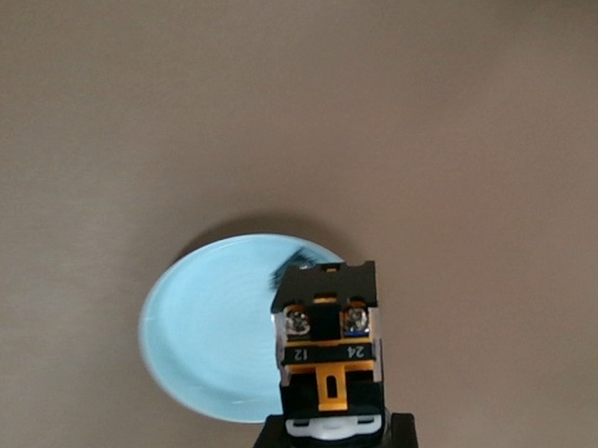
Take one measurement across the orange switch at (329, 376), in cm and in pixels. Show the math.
Physical size ≈ 2.8 cm
Endpoints: (279, 380), (382, 372)
Apparent size = sqrt((382 - 279)^2 + (380 - 372)^2) = 103 px
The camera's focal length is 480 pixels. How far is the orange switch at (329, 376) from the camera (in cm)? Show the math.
Distance = focal length * physical size / apparent size = 480 * 2.8 / 103 = 13.0 cm
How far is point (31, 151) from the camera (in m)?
0.321
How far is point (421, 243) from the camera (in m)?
0.411
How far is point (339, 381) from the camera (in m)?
0.131
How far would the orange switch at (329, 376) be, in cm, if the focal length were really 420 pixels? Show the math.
Distance = focal length * physical size / apparent size = 420 * 2.8 / 103 = 11.4 cm
